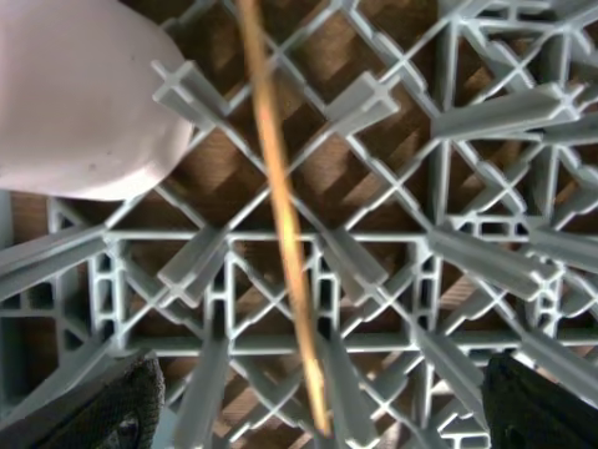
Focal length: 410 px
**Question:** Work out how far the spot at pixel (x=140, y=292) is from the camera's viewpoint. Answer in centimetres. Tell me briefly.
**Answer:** Estimated at 17.9 centimetres.

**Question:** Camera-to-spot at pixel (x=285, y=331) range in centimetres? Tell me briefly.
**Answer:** 19.9 centimetres from the camera.

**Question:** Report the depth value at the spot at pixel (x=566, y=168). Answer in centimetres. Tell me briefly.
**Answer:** I'd estimate 19.6 centimetres.

